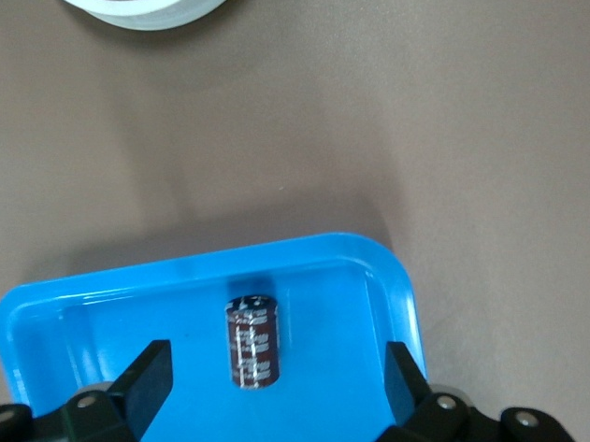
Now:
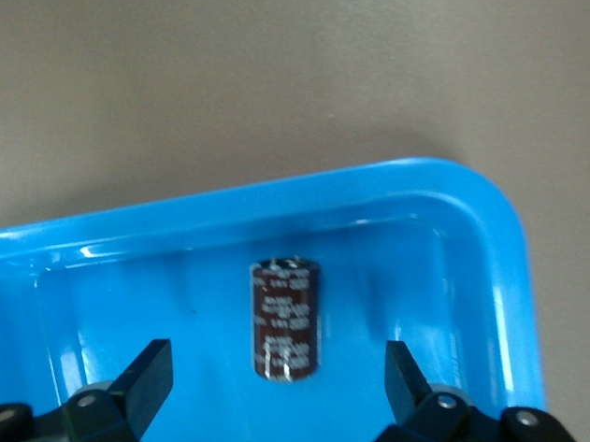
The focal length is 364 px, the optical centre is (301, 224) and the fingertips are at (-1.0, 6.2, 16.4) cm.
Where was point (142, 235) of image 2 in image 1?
[146, 286]
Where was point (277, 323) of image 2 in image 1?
[245, 349]
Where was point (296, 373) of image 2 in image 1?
[262, 382]
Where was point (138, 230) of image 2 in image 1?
[142, 283]
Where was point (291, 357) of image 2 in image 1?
[257, 372]
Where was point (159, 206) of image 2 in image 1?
[156, 266]
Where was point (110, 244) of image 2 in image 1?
[120, 292]
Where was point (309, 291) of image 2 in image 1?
[267, 324]
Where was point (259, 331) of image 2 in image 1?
[233, 354]
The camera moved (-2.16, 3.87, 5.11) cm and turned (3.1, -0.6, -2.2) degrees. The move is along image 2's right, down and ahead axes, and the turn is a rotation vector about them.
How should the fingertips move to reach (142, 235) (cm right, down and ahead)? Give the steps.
Match in image 1: (146, 286)
Lens distortion: small
Without the rotation = (146, 286) rotated by (-3.1, 0.6, 2.2) degrees = (146, 300)
Parallax in y = 300 - 235 = 65 px
Pixels from centre = 300 - 224 = 76 px
Depth = (focal length × move down - pixels from centre × move ahead) / parallax = (364 × 3.87 - 76 × 5.11) / 65 = (1408.68 - 388.36) / 65 = 1020.32 / 65 = 15.7 cm
Right of the camera = (x - centre x) × depth / focal length = (142 - 301) × 15.7 / 364 = -6.9 cm
Down from the camera = (y - centre y) × depth / focal length = (235 - 224) × 15.7 / 364 = 0.5 cm
From the fingertips = (right, down, depth) - fingertips = (-6.9, 0.5, 15.7) - (-1.0, 6.2, 16.4) = (-5.9, -5.7, -0.7) cm
Between the fingers? no
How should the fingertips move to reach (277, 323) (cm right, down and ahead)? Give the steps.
Match in image 1: (245, 349)
Lens distortion: small
Without the rotation = (245, 349) rotated by (-3.1, 0.6, 2.2) degrees = (243, 369)
Parallax in y = 369 - 323 = 46 px
Pixels from centre = 369 - 224 = 145 px
Depth = (focal length × move down - pixels from centre × move ahead) / parallax = (364 × 3.87 - 145 × 5.11) / 46 = (1408.68 - 740.95) / 46 = 667.73 / 46 = 14.5 cm
Right of the camera = (x - centre x) × depth / focal length = (277 - 301) × 14.5 / 364 = -1.0 cm
Down from the camera = (y - centre y) × depth / focal length = (323 - 224) × 14.5 / 364 = 3.9 cm
From the fingertips = (right, down, depth) - fingertips = (-1.0, 3.9, 14.5) - (-1.0, 6.2, 16.4) = (0.0, -2.3, -1.9) cm
Between the fingers? no
